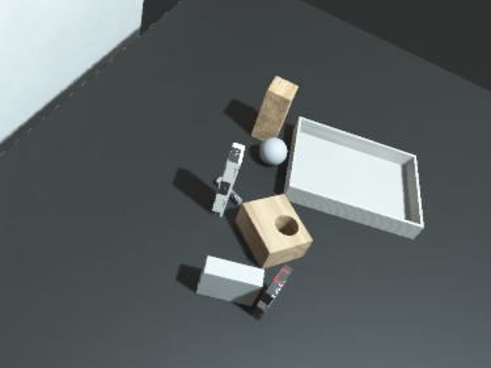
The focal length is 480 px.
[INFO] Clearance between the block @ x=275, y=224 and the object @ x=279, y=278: 26 mm
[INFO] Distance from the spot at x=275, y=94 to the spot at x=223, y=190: 171 mm
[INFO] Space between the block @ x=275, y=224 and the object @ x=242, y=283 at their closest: 31 mm
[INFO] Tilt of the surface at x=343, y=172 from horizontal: 0°
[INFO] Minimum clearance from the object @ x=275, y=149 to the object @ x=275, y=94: 14 mm
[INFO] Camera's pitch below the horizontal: 46°
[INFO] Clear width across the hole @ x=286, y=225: 31 mm
